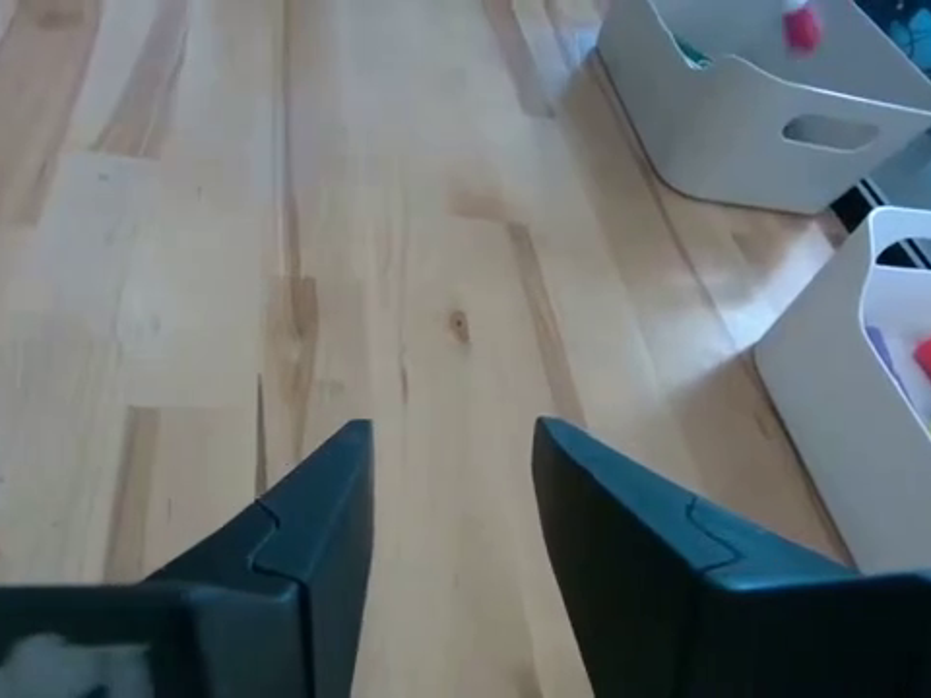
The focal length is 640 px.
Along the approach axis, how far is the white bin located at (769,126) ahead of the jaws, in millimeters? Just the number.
254
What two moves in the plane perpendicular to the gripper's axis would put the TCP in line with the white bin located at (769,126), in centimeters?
18.0 right, then 4.7 up
